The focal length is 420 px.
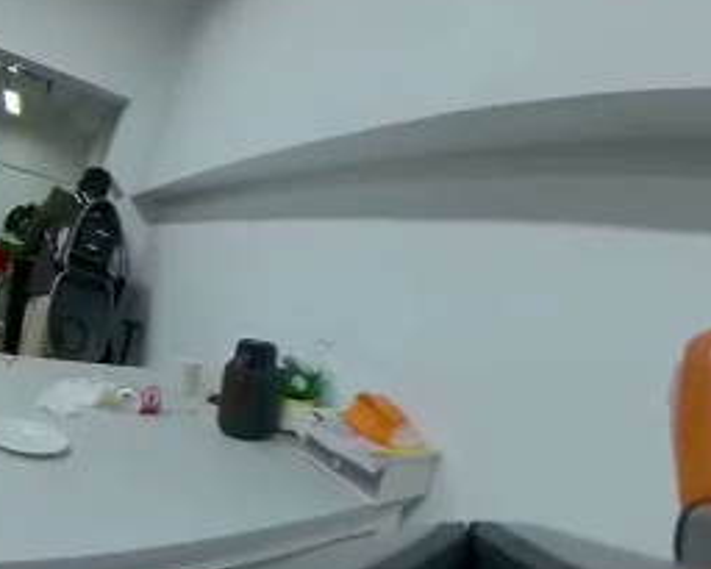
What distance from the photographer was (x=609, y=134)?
23.49 inches

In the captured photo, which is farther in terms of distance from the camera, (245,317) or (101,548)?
(245,317)

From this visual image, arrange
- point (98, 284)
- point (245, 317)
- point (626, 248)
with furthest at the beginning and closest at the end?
1. point (98, 284)
2. point (245, 317)
3. point (626, 248)

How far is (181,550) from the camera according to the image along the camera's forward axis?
485 mm

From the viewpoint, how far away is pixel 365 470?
0.696 metres

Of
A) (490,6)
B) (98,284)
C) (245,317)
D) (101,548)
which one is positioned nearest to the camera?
(101,548)

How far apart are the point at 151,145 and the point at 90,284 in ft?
3.525

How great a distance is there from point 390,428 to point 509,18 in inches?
30.96

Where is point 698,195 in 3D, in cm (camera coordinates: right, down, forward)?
(53.2, -15.5, 51.9)

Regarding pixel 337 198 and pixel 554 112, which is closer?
pixel 554 112

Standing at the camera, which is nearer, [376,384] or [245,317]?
[376,384]

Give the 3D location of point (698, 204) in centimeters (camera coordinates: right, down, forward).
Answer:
(52.9, -14.0, 51.7)

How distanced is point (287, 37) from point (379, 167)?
0.676 m

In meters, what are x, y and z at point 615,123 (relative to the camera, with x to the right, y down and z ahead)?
(0.393, -0.264, 0.555)

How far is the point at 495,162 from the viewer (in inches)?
32.14

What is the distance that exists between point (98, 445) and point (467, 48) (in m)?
0.989

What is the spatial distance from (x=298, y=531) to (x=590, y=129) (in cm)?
80.1

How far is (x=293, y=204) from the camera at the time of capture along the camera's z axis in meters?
1.364

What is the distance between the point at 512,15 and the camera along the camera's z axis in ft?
2.152

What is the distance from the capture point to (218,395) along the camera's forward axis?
3.760ft

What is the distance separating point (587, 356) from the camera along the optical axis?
596 millimetres

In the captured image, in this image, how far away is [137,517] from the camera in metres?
0.521

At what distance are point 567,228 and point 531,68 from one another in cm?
28.4
